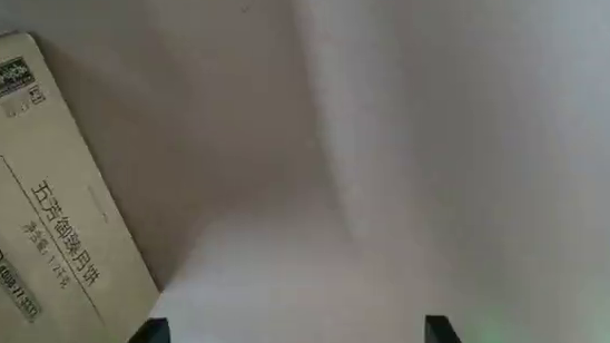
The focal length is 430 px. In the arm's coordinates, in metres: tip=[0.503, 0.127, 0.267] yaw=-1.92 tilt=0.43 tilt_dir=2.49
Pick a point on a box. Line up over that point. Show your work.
Box: pixel (62, 288)
Going straight down, the gripper lands at: (356, 82)
Error right in the picture ≈ -0.272 m
Error up in the picture ≈ -0.181 m
Picture right, in the arm's axes = (cos(yaw), sin(yaw)) = (cos(-1.92), sin(-1.92)) = (-0.342, -0.940)
Picture up, in the arm's axes = (-sin(yaw), cos(yaw)) = (0.940, -0.342)
Move = error right × picture right + error up × picture up = -0.272 × (-0.342, -0.940) + (-0.181) × (0.940, -0.342) = (-0.077, 0.318) m
New position = tip + move = (0.503, 0.127) + (-0.077, 0.318) = (0.426, 0.445) m
Length of the move = √((-0.077)² + 0.318²) = 0.327 m
Lined up before moving (within 0.02 m)? 0.327 ≥ 0.02, so no
